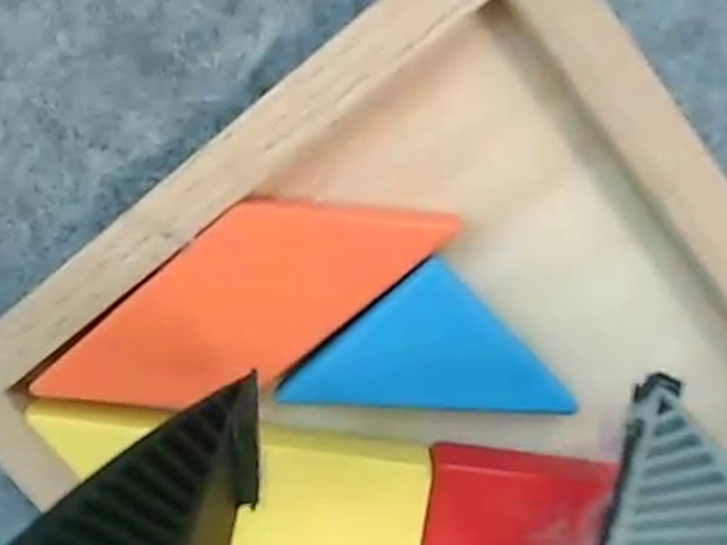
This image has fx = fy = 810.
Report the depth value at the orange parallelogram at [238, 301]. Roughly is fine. About 5 in.
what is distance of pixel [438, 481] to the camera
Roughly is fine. About 5 in.
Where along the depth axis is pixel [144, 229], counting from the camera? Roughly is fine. About 5 in.
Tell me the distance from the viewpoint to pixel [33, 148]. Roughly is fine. About 5 in.
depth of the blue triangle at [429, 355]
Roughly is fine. About 5 in.
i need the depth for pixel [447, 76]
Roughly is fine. About 5 in.
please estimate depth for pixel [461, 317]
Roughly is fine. About 5 in.
